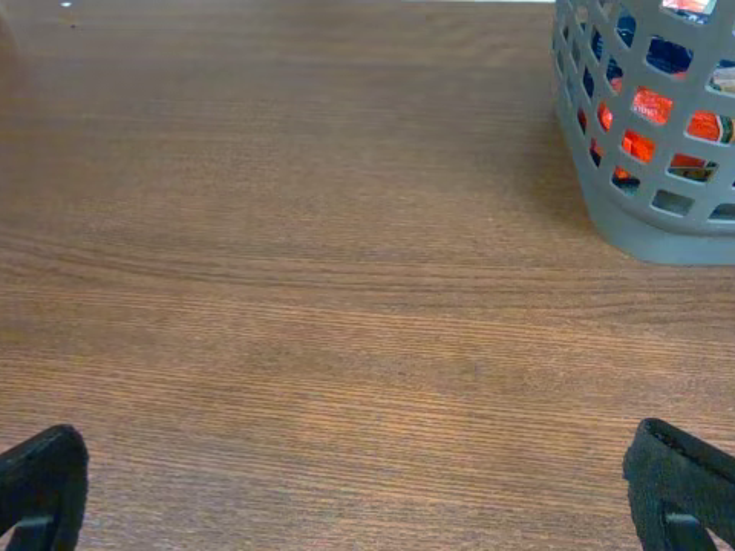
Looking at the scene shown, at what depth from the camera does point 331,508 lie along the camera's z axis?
0.674ft

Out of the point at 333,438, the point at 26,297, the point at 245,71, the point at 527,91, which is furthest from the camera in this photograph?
the point at 245,71

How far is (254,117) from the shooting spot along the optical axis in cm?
40.4

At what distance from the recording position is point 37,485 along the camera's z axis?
2.72 inches

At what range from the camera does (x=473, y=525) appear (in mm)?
198

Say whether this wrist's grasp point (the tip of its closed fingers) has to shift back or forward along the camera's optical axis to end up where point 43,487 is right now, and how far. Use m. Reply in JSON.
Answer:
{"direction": "back", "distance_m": 0.025}

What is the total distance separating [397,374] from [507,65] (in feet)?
1.065

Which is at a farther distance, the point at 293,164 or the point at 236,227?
the point at 293,164

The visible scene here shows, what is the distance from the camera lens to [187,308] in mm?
279

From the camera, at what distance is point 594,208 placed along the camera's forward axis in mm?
294

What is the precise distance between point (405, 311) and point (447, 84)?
0.796 ft

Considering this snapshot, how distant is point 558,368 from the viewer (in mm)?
242

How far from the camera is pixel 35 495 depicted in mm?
69

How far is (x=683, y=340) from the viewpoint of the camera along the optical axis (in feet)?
0.812

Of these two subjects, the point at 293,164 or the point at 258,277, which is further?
the point at 293,164

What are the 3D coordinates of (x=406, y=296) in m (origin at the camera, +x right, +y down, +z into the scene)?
(0.022, 0.011, 0.276)

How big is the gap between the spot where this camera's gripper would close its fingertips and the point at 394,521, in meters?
0.125

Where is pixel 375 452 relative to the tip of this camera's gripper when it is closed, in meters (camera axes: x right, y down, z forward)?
(0.003, 0.045, 0.125)

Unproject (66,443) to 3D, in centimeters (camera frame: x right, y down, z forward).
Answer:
(-4.7, 2.6, 7.7)

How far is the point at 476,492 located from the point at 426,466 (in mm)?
23

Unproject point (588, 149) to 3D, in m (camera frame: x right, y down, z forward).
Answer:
(0.127, -0.073, 0.282)

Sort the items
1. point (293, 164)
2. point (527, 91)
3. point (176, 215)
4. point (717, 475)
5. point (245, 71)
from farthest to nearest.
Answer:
point (245, 71) → point (527, 91) → point (293, 164) → point (176, 215) → point (717, 475)

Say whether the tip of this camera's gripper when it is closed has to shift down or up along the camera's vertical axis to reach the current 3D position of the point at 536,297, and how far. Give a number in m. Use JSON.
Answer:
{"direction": "up", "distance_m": 0.022}

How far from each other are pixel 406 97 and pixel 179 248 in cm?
22.3

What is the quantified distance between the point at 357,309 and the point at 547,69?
303 millimetres

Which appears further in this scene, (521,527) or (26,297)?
(26,297)

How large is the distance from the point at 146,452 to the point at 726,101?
11.21 inches
